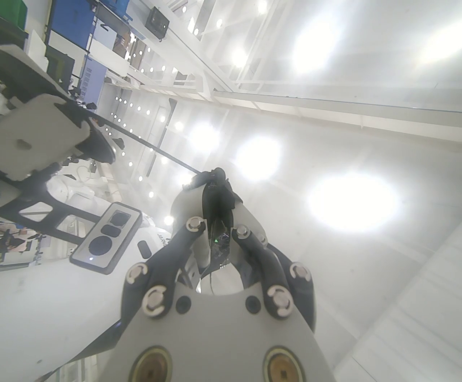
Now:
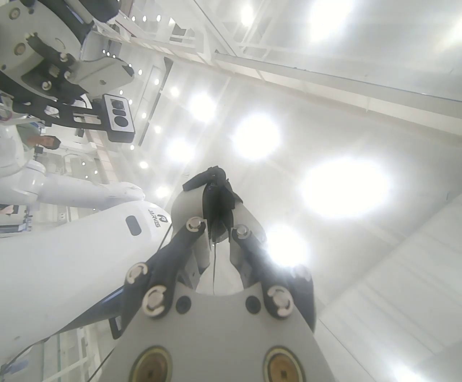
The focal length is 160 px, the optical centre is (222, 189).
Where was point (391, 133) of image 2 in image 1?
[390, 146]
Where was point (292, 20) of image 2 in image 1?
[279, 59]
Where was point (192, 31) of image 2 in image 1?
[192, 76]
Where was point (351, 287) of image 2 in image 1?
[382, 314]
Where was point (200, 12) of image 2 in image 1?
[199, 60]
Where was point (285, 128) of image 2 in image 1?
[285, 149]
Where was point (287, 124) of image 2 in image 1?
[286, 146]
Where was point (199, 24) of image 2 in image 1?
[198, 70]
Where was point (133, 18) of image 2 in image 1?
[141, 70]
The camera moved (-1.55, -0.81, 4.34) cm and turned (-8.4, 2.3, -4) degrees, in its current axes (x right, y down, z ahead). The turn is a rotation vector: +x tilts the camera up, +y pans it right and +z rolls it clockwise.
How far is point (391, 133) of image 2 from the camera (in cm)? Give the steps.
Same point in image 1: (390, 146)
Lens distortion: small
With the camera's turn undone = (390, 146) rotated by (8.4, -2.3, 4) degrees = (387, 134)
Shift in x = 387 - 391 = -4 px, too small to triangulate
Depth ≈ 297.2 cm
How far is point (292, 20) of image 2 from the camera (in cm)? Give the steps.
Same point in image 1: (279, 59)
Lens distortion: small
With the camera's turn undone = (279, 59) rotated by (8.4, -2.3, 4) degrees = (290, 22)
Shift in x = 290 - 292 = -2 px, too small to triangulate
Depth ≈ 344.9 cm
